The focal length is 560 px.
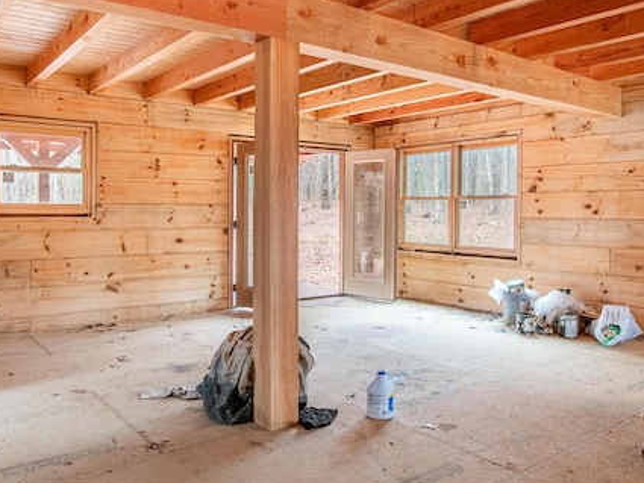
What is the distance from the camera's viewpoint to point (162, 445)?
2.77 meters

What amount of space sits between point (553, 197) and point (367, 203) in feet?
7.70

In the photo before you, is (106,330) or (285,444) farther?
(106,330)

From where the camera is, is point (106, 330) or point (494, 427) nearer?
point (494, 427)

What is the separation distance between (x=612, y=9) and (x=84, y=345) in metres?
4.56

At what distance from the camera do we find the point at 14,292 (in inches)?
201

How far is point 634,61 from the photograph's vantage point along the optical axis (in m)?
4.61

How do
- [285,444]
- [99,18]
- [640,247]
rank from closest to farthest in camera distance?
1. [285,444]
2. [99,18]
3. [640,247]

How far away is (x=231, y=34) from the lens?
2823mm

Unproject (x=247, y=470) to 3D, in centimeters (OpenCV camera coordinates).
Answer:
(-34, 103, 253)

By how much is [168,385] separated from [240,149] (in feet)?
11.1

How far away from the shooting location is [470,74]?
381 centimetres

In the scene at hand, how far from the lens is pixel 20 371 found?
395cm

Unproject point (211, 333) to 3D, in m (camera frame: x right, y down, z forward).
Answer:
(-1.03, 0.86, 5.19)

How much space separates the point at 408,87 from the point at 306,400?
9.59ft

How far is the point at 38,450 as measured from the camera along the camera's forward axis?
2696 mm

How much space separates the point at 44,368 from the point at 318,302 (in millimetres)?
3547

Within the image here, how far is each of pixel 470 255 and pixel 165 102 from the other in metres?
3.85

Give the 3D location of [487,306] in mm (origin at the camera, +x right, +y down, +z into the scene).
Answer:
(1863, 732, 6375)

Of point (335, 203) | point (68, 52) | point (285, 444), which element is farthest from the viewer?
point (335, 203)

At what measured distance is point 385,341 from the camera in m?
4.99

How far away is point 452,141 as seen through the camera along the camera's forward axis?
669cm
